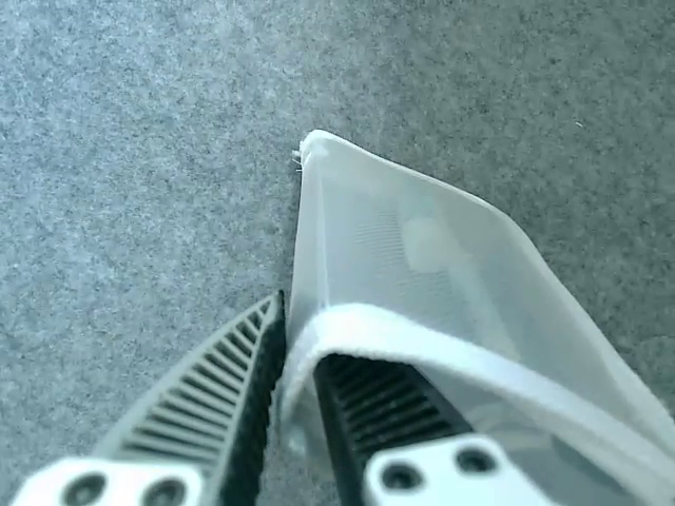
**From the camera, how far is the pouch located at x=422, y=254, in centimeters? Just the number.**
24.0

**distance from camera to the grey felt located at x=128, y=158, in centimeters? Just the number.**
25.1

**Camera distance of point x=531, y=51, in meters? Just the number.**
0.289

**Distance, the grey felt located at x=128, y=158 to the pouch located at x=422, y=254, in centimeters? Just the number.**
16.1

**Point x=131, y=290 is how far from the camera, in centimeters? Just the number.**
24.4

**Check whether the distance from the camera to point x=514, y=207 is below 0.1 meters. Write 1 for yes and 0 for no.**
0

